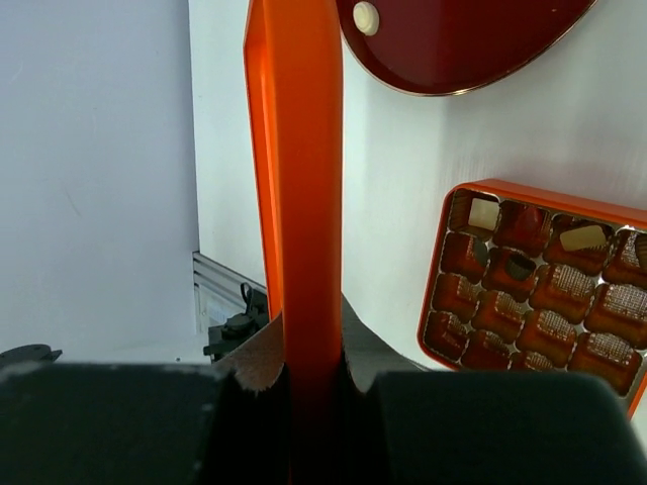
Out of the point at (395, 23) and the point at (122, 164), which one is the farther away? Reply in plain English.
I'd go with the point at (122, 164).

Given the point at (631, 132) and the point at (305, 299), return the one closer to the camera. Reply in plain English.
That's the point at (305, 299).

Does the point at (166, 67) appear closer to the camera than the point at (50, 391) in this picture? (Y/N)
N

Please tell me the depth of the point at (174, 263) as seen from the camera. Give it in inches. A rough figure will do. Reply in plain English.
About 33 inches from the camera.

If you stretched a string from the point at (395, 23) straight to the point at (166, 67), how long would it be (inches)? A rough figure will do. Reply in plain English.
It's about 19 inches.

I want to know how far the point at (174, 263) is from the point at (631, 132). Give it in inches. A rough figure will do. Reply in plain English.
roughly 31 inches

Between the point at (122, 164) and the point at (50, 391), how far is it (inches)? A rough figure will do. Reply in plain English.
Approximately 31 inches.

